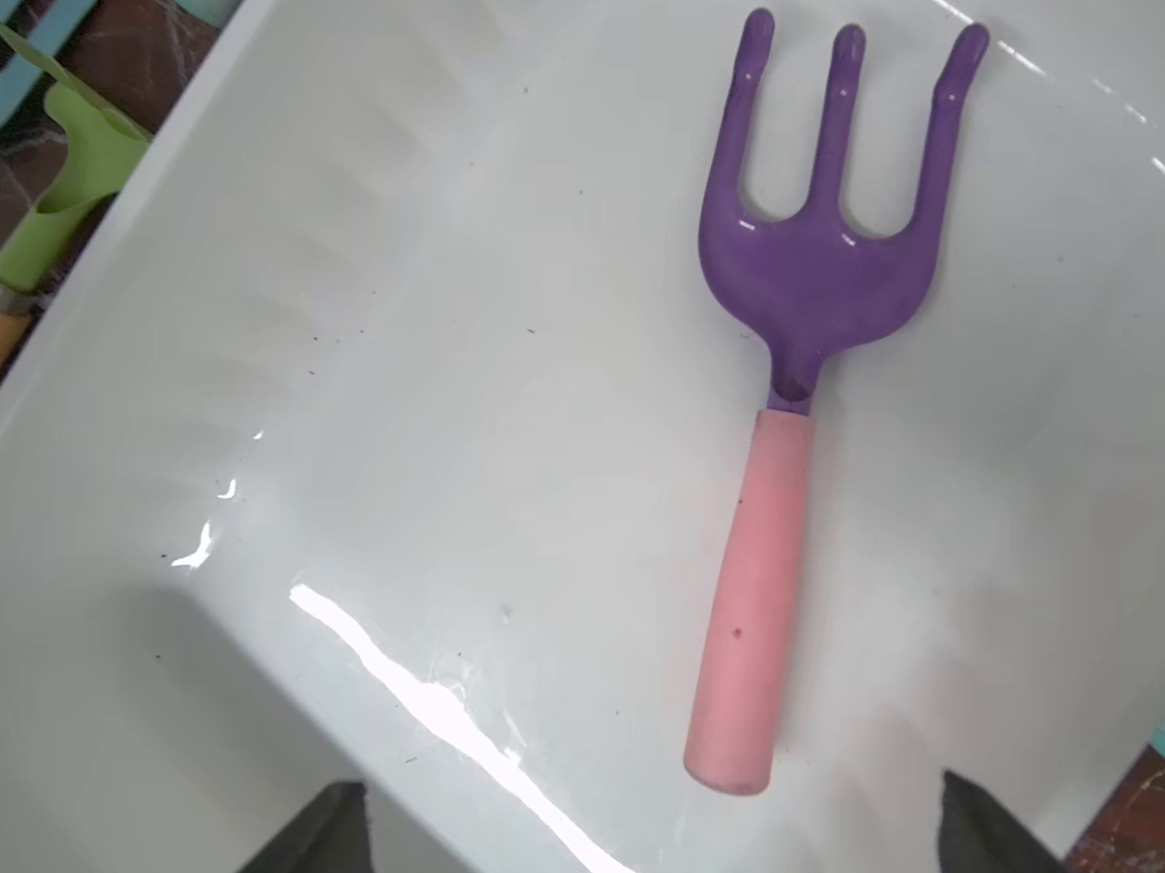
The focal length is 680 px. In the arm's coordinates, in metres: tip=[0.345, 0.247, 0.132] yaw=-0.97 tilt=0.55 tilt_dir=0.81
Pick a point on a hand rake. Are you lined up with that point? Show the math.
Hand rake: at (761, 565)
Going straight down, the gripper lands at: (697, 624)
Offset right in the picture ≈ 0.019 m
Offset up in the picture ≈ 0.019 m
Picture right, in the arm's axes = (cos(yaw), sin(yaw)) = (cos(-0.97), sin(-0.97)) = (0.565, -0.825)
Picture up, in the arm's axes = (-sin(yaw), cos(yaw)) = (0.825, 0.565)
Move = offset right · picture right + offset up · picture up = 0.019 · (0.565, -0.825) + 0.019 · (0.825, 0.565) = (0.026, -0.005) m
Goal = tip + move = (0.345, 0.247) + (0.026, -0.005) = (0.371, 0.242) m
Length of the move = √(0.026² + (-0.005)²) = 0.026 m
Lined up (within 0.02 m)? 0.026 ≥ 0.02, so no
